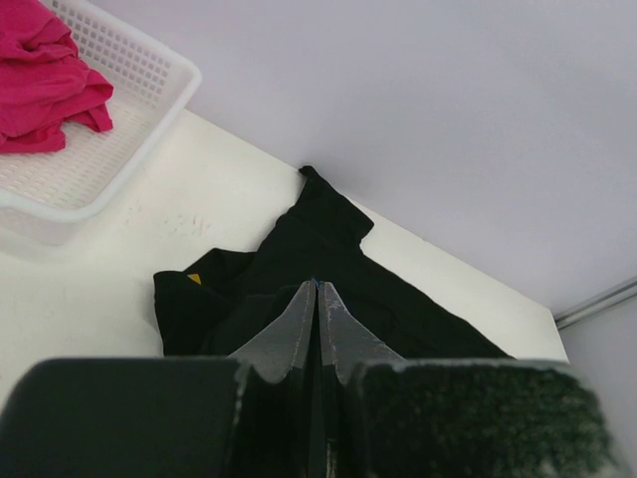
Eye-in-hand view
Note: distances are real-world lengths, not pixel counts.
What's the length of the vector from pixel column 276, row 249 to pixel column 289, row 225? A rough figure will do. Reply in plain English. Between pixel column 276, row 249 and pixel column 289, row 225, the distance is 6 cm.
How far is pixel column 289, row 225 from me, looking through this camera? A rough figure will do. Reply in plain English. The depth of pixel column 289, row 225 is 60 cm.
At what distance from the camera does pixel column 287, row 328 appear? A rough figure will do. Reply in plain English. From where the picture was taken, pixel column 287, row 328 is about 10 cm away.
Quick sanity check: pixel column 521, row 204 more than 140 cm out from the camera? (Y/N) N
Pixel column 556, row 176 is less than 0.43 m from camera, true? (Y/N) N
